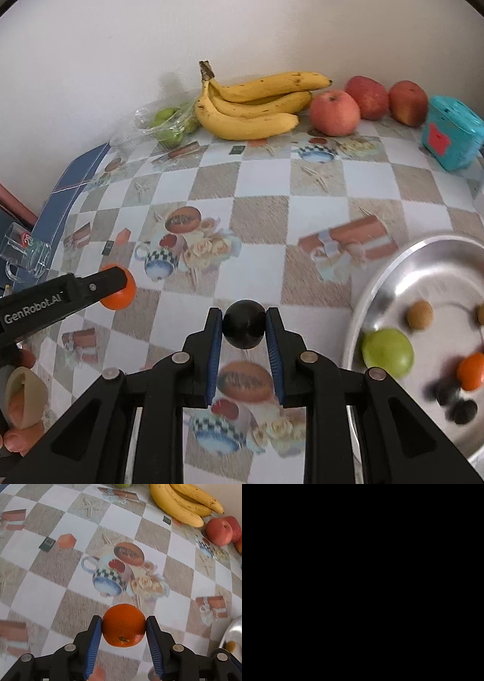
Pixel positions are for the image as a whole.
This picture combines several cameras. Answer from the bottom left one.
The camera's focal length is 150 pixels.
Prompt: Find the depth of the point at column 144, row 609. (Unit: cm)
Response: 22 cm

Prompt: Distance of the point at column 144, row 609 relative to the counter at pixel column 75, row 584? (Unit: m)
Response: 0.11 m

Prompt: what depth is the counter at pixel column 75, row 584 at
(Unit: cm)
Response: 21 cm

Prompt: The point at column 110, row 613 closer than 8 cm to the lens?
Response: no

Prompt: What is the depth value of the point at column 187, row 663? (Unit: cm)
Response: 7 cm

